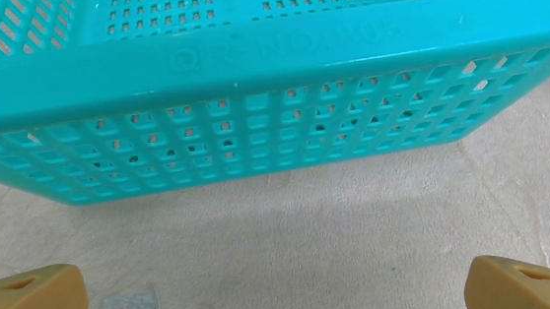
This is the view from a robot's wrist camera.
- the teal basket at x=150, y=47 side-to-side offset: left by 2 cm
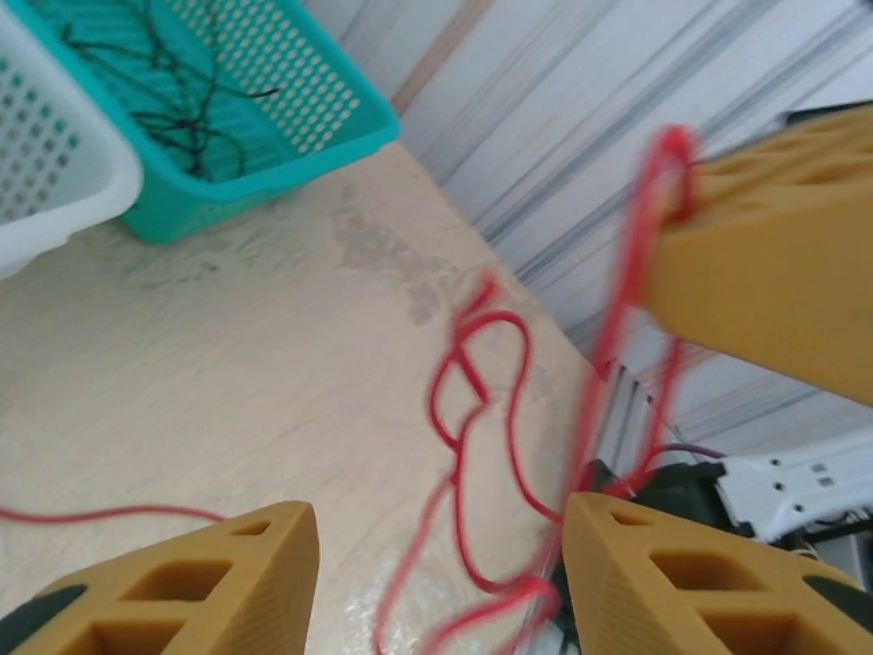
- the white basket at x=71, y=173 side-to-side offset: left by 20 cm
